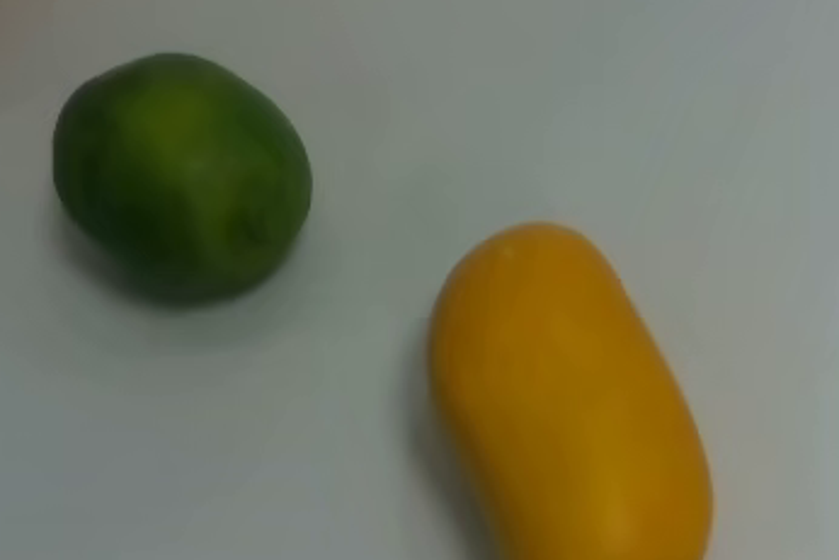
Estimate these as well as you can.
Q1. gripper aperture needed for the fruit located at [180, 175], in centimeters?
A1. 5.4 cm.

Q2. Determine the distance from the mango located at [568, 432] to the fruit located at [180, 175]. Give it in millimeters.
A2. 98 mm.

